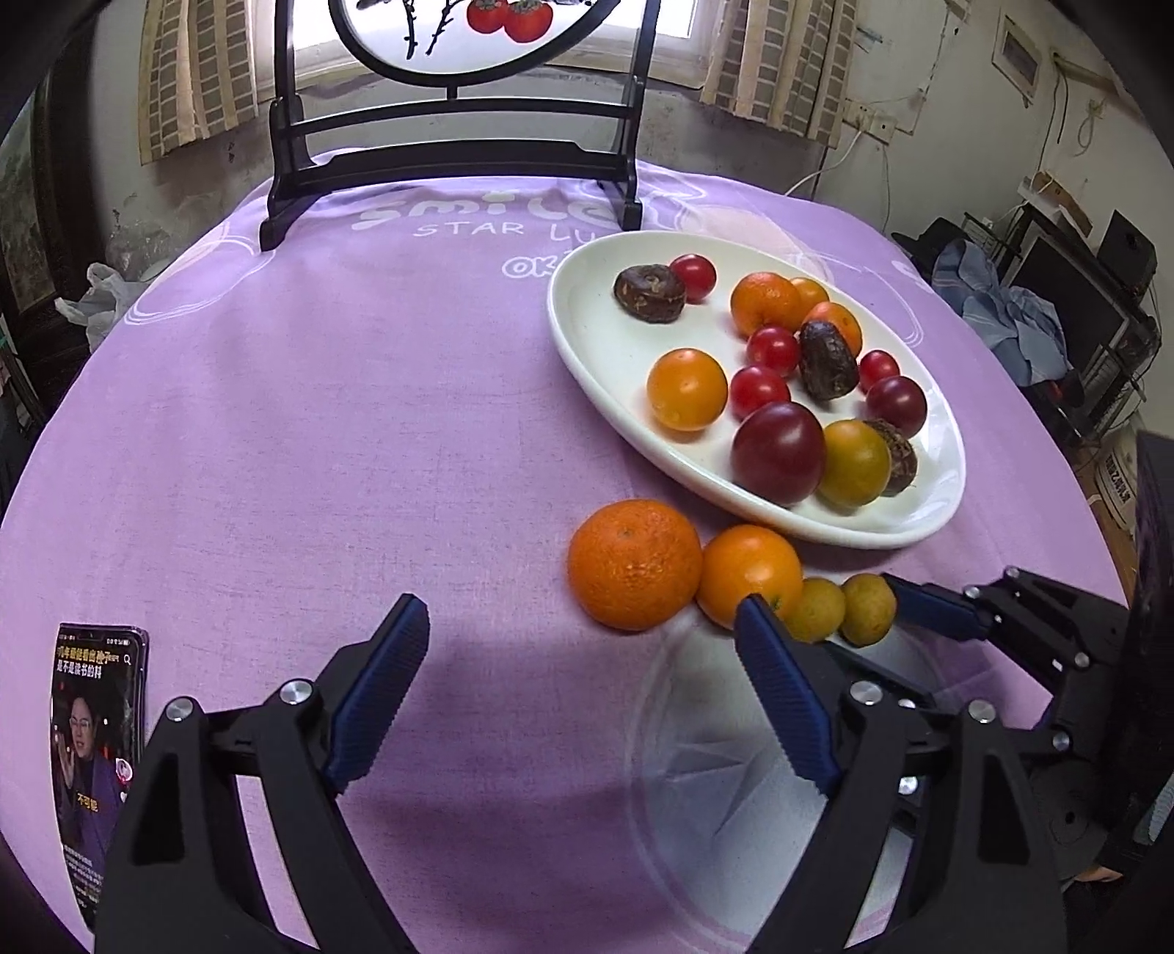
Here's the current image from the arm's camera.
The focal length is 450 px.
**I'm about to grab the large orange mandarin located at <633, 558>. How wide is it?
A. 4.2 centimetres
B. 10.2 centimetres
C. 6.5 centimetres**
A

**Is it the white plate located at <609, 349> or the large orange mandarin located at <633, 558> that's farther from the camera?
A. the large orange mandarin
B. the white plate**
B

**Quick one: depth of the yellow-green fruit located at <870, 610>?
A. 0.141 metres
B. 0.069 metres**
A

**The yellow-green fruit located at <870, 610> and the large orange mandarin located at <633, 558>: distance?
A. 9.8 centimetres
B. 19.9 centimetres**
A

